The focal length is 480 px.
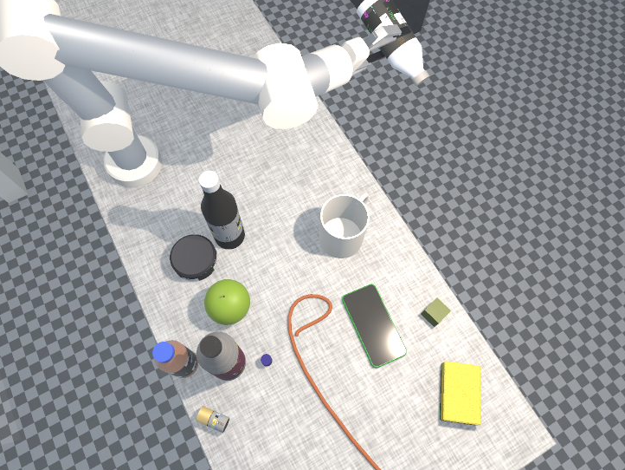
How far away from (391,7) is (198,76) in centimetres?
39.5

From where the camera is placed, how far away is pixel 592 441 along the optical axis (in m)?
1.55

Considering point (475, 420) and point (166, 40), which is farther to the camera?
point (475, 420)

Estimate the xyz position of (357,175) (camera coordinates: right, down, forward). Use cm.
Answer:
(9.4, -12.5, 100.8)

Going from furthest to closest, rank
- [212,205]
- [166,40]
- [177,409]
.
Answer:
1. [177,409]
2. [212,205]
3. [166,40]

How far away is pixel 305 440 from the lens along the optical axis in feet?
2.68

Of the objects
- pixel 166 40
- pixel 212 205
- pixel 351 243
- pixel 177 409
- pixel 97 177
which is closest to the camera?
pixel 166 40

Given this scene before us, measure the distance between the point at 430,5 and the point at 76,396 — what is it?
2.18m

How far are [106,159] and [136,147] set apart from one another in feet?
0.30

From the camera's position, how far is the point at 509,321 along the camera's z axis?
1693 mm

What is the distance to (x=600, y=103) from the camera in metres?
2.05

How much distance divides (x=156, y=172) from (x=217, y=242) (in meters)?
0.21

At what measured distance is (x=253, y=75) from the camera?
0.68 meters

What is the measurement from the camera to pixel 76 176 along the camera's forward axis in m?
1.87

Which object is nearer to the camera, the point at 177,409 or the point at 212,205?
the point at 212,205

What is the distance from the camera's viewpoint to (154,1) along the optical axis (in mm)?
1179

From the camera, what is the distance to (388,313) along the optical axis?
2.927ft

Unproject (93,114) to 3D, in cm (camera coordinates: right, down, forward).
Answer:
(-36.0, -19.8, 79.3)

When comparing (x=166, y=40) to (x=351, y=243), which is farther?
(x=351, y=243)

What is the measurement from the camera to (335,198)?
87.6 centimetres

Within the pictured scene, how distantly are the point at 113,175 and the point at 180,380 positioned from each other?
421mm

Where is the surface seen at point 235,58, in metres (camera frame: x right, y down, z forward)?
(-0.109, -0.248, 0.675)

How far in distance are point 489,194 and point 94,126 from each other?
1.51 meters
